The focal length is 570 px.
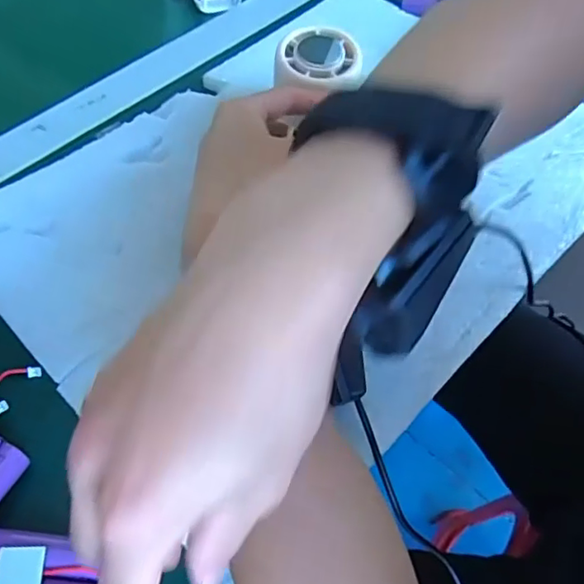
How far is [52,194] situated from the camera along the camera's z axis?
0.362 m

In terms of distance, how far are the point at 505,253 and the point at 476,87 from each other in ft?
0.462

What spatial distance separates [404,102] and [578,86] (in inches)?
4.20

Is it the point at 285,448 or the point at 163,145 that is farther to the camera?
the point at 163,145

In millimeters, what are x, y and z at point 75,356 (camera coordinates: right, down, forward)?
(-121, 36, 305)

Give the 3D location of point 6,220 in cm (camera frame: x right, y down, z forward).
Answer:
(-18.1, -4.5, 34.6)

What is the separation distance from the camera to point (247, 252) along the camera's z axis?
6.56 inches

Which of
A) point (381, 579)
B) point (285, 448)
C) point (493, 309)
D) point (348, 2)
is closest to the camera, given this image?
point (285, 448)

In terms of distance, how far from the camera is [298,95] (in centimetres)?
34.7

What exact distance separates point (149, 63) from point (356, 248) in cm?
36.7

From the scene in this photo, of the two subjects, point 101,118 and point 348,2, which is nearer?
point 101,118

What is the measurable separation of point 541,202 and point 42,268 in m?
0.316

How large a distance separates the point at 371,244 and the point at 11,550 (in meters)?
0.207

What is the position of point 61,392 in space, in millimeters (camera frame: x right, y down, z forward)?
(-125, 55, 297)

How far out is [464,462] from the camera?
102.3cm

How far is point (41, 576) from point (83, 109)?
332mm

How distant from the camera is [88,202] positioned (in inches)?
14.34

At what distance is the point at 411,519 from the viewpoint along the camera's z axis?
0.972 meters

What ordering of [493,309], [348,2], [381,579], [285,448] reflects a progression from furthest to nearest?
1. [348,2]
2. [493,309]
3. [381,579]
4. [285,448]

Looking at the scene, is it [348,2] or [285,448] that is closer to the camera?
[285,448]

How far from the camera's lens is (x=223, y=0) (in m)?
0.513

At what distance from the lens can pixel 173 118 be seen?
412 mm

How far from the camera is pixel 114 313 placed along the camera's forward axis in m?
0.322
